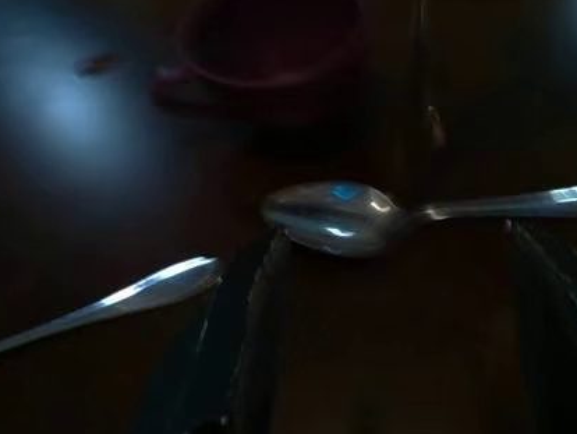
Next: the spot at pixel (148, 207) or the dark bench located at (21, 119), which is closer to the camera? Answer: The spot at pixel (148, 207)
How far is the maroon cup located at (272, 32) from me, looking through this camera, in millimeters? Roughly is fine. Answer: About 308mm
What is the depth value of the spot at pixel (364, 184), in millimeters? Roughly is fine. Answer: About 275mm
